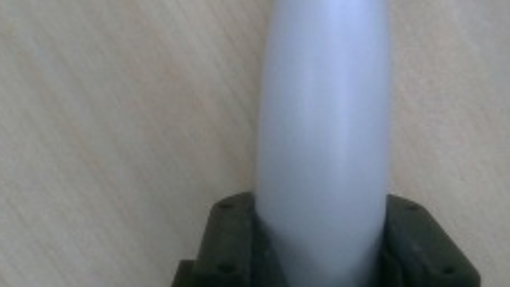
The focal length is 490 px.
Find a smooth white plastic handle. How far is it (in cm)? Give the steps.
Location: (326, 77)
Opposite edges: (258, 197), (384, 200)
Apparent size = √((384 − 258)² + (200 − 197)²) = 126 px
True size ≈ 2.2 cm
Distance from the camera = focal length × true size / apparent size = 490 × 2.2 / 126 = 8.6 cm
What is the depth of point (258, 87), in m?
0.108
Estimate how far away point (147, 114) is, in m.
0.109
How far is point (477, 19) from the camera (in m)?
0.106
